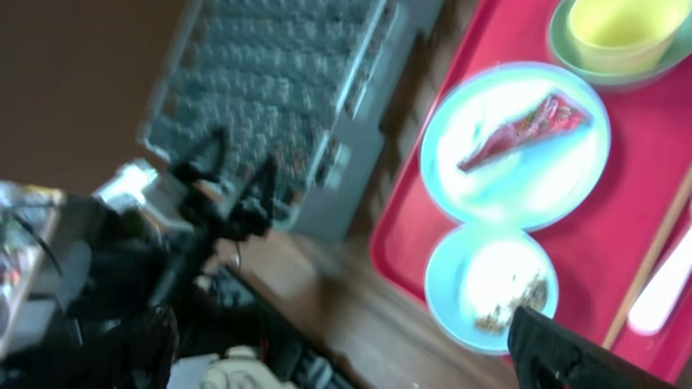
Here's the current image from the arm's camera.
> Am I right that the large white plate @ (520,192) is wider than 10 inches? Reply YES or NO.
NO
